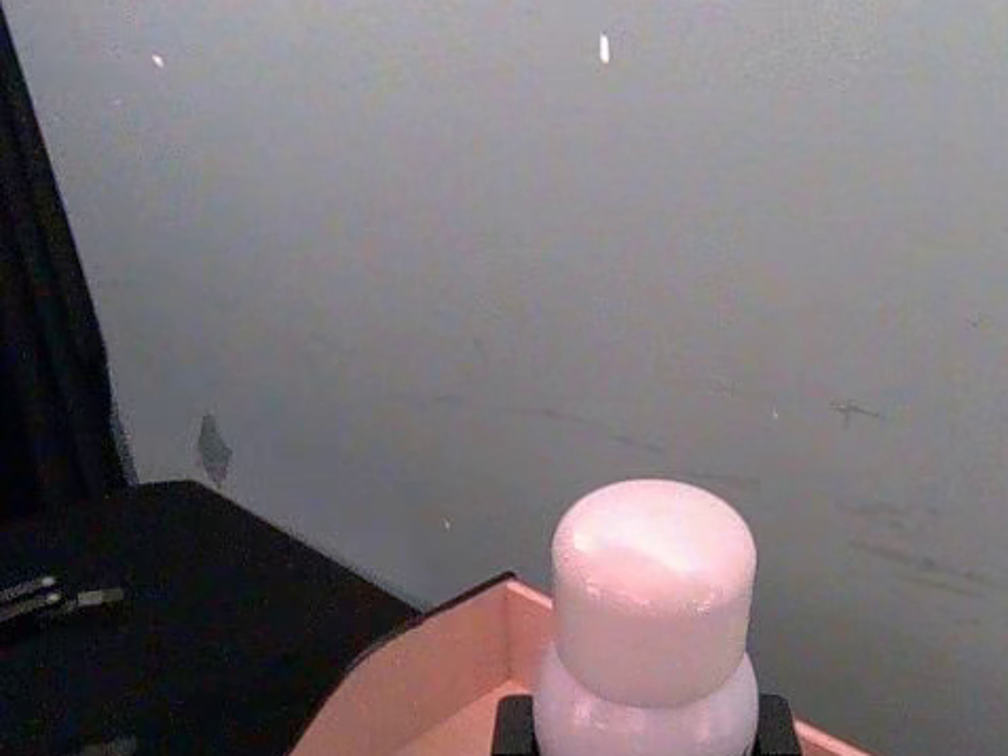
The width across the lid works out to 0.031 meters.
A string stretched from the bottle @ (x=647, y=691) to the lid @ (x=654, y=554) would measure 0.023 meters.
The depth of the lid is 0.126 meters.
